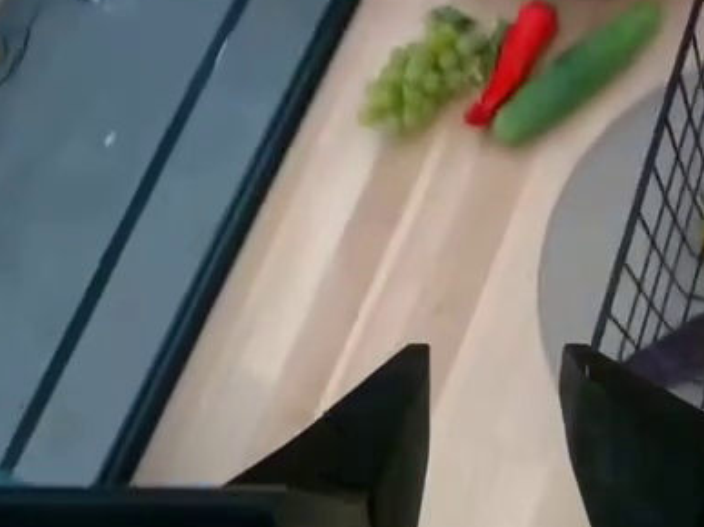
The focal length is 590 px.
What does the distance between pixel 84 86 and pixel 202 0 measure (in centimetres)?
55.7

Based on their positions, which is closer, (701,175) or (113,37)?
(701,175)

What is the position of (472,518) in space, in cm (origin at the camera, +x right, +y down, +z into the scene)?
(8.3, 17.6, 39.4)

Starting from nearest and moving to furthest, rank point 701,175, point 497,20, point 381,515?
point 381,515
point 701,175
point 497,20

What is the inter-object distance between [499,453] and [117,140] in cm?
204.1

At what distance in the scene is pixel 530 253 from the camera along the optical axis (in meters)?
0.456

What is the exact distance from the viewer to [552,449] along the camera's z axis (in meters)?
0.390

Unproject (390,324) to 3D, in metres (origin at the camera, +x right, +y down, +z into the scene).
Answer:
(0.032, 0.050, 0.482)

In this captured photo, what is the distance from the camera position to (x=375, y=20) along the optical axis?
0.637 metres

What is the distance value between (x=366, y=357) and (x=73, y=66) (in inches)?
94.04

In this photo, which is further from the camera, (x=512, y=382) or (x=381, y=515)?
(x=512, y=382)

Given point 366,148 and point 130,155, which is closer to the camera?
point 366,148

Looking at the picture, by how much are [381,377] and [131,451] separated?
49.5cm

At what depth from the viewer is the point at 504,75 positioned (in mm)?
482

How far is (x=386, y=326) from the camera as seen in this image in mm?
482

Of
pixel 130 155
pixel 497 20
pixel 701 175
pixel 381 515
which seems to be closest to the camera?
pixel 381 515

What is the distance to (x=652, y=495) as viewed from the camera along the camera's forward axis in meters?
0.066

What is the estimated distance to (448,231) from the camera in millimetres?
494

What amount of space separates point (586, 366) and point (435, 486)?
1.162 feet

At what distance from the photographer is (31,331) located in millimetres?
1965

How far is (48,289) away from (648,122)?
1.967m

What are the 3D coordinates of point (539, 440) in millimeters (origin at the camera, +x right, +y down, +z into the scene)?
(131, 124, 396)

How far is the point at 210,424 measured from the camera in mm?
512
